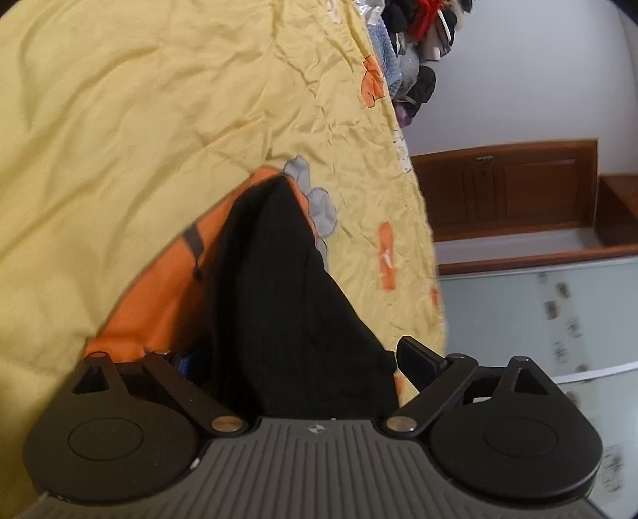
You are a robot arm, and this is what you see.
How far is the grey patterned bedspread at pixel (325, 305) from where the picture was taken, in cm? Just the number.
Can't see any grey patterned bedspread.
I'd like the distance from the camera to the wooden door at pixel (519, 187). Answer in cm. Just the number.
211.3
